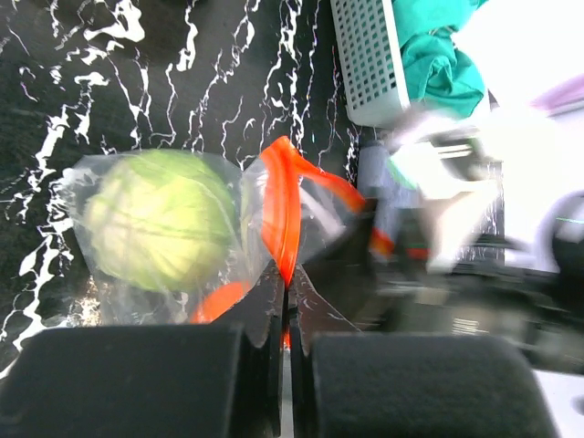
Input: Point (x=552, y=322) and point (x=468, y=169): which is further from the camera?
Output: Point (x=552, y=322)
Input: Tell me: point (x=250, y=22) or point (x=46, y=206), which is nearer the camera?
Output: Point (x=46, y=206)
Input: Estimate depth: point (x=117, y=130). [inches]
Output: 11.0 inches
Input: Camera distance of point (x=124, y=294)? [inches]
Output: 10.4 inches
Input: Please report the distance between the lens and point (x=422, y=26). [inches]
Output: 14.9 inches
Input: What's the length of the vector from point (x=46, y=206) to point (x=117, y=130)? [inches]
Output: 3.1 inches
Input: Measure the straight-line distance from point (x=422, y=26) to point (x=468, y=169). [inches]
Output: 12.0 inches
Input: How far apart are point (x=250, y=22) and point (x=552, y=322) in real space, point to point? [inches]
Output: 15.0 inches
